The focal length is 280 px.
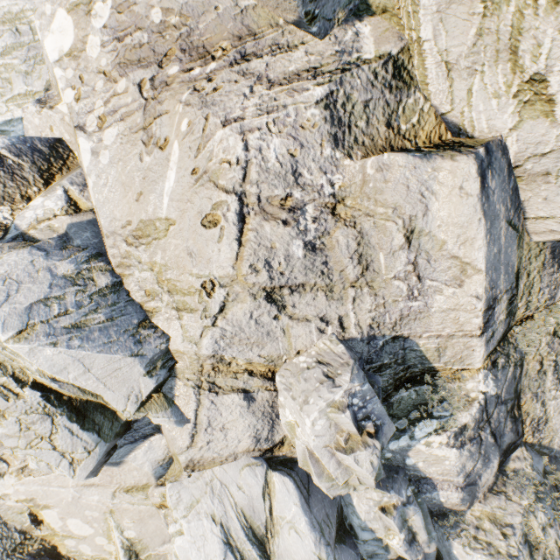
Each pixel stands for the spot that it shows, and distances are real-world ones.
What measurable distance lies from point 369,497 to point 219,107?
34.4ft

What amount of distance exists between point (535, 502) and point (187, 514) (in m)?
10.2

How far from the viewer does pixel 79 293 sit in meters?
6.61

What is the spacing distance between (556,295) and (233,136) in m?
9.38

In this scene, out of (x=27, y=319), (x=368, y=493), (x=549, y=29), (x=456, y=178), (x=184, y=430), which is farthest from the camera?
(x=368, y=493)

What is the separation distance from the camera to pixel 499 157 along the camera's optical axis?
5.67m

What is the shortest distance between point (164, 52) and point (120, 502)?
468 inches

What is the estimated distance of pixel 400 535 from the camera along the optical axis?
7.77m

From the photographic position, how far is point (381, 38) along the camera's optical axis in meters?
5.55

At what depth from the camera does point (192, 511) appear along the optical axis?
7.70 metres

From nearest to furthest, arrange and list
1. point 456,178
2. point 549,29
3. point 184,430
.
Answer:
point 549,29 < point 456,178 < point 184,430

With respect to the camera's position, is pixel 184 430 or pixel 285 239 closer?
pixel 285 239

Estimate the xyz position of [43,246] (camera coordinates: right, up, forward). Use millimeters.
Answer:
(-5808, 827, 6871)

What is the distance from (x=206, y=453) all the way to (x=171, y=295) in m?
4.38

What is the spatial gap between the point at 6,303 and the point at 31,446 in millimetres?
3587

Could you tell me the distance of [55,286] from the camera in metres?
6.49

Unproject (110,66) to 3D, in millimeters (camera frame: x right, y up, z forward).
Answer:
(-3737, 4702, 6180)

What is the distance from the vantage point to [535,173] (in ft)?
19.5

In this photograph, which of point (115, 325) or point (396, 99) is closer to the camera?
point (396, 99)

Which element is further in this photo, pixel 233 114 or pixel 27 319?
pixel 27 319

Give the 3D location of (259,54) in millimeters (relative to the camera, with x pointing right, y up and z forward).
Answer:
(-423, 4633, 5758)

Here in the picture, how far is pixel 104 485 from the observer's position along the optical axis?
8.09 meters

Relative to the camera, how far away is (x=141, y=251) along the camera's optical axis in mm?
6707
